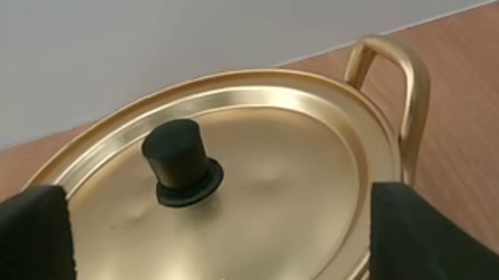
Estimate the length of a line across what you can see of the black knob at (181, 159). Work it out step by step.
True span ≈ 3.2 cm
Edge pixels: (169, 121), (196, 202)
Span in the image = √((196 - 169)² + (202 - 121)²) = 85 px
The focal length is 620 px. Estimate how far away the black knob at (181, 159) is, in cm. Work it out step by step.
Distance from the camera = focal length · true span / span in the image = 620 · 3.2 / 85 = 23.3 cm
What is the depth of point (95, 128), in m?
0.303
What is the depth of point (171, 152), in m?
0.227
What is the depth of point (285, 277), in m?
0.199
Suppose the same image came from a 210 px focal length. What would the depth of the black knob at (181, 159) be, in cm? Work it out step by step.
Distance from the camera = focal length · true span / span in the image = 210 · 3.2 / 85 = 7.9 cm
